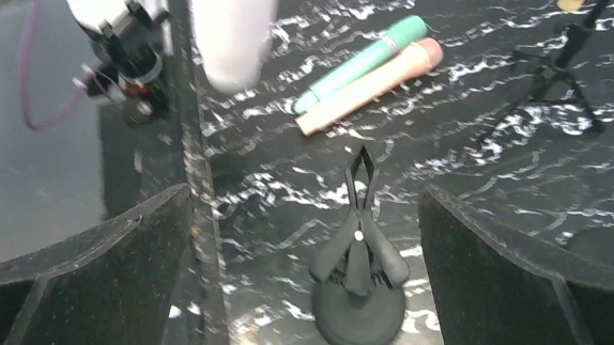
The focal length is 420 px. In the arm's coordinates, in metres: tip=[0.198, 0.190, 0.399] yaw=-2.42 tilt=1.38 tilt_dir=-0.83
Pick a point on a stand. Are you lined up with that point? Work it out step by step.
Stand: at (361, 273)
Where the gripper would land if lowered vertically: (317, 253)
Error right in the image ~ 0.022 m
Error up in the image ~ -0.011 m
Image right, in the arm's axes = (cos(yaw), sin(yaw)) = (cos(-2.42), sin(-2.42)) = (-0.751, -0.661)
Image up, in the arm's axes = (-sin(yaw), cos(yaw)) = (0.661, -0.751)
Move = error right * image right + error up * image up = 0.022 * (-0.751, -0.661) + (-0.011) * (0.661, -0.751) = (-0.024, -0.006) m
Goal = tip + move = (0.198, 0.190) + (-0.024, -0.006) = (0.174, 0.184) m
Distance to move = sqrt((-0.024)**2 + (-0.006)**2) = 0.025 m
Lined up (within 0.02 m)? 0.025 >= 0.02, so no
